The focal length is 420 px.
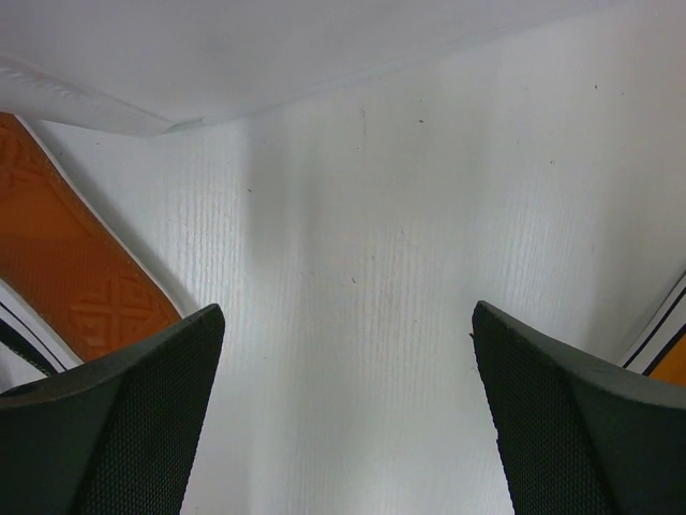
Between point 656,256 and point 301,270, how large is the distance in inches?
10.60

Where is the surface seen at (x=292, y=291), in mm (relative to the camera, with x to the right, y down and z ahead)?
(-38, 21, 278)

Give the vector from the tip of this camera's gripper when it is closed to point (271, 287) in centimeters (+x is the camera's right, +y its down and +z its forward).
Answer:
(-4.9, -0.1, 12.6)

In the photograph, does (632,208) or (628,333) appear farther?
(628,333)

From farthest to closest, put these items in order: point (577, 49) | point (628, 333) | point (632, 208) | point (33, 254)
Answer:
point (628, 333)
point (632, 208)
point (577, 49)
point (33, 254)

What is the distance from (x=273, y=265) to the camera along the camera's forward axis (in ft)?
0.894

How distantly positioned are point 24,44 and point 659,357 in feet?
1.504

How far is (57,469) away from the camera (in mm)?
67

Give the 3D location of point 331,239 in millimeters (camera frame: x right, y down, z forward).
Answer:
(-11, -13, 275)

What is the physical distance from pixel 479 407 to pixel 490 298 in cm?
8.6

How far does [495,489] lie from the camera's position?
0.339m

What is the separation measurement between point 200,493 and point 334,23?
327 millimetres

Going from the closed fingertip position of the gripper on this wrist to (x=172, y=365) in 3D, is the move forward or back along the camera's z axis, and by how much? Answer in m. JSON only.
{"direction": "back", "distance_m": 0.042}

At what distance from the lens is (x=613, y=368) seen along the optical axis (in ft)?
0.288

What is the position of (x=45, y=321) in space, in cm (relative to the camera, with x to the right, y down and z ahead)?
(-14.2, 2.9, 19.4)

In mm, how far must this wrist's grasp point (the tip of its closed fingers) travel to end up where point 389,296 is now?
144

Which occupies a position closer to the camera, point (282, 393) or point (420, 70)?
point (420, 70)

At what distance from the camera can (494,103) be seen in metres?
0.273

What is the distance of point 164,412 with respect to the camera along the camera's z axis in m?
0.103

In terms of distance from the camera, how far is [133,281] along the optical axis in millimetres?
236

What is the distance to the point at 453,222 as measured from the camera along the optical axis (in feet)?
0.938

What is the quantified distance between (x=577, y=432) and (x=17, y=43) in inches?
12.03

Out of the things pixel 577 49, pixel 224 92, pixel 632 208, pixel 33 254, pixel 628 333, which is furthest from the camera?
pixel 628 333

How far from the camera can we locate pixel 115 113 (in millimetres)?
240

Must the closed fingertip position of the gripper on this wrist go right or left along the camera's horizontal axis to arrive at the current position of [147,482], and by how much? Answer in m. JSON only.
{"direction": "left", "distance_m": 0.044}

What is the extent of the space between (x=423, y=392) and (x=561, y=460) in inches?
9.07
